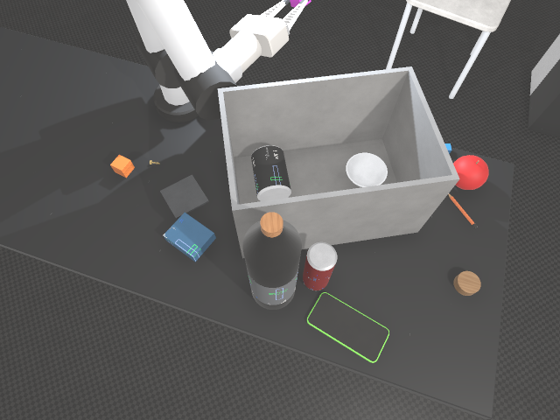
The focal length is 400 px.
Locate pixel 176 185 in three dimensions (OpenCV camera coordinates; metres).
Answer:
(-0.234, -0.054, 0.899)

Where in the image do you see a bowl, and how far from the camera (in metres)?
(366, 170), 0.921 metres

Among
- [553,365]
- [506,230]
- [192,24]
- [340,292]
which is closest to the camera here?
[192,24]

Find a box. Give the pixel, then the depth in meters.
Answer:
(190, 236), 0.818 meters

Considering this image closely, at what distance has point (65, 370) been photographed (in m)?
1.552

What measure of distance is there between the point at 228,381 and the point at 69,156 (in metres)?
1.035

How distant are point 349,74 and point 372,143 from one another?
235mm

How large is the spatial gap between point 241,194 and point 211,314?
0.270 meters

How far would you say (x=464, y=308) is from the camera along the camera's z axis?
785mm

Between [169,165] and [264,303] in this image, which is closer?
[264,303]

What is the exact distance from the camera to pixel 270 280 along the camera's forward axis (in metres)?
0.606

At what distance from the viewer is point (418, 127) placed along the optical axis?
2.509ft

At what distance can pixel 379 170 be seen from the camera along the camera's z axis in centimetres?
91.2

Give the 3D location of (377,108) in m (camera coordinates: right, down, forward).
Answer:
(0.211, -0.220, 0.860)

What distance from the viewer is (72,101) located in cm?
101.7

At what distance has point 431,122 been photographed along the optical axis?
28.21 inches

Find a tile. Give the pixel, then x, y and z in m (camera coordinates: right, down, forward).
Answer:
(184,196), at (-0.213, -0.030, 0.887)

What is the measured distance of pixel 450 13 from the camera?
183.0 cm

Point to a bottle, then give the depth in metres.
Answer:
[272, 261], 0.560 metres

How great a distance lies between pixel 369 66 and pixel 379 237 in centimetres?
172.8

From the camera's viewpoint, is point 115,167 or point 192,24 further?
point 115,167
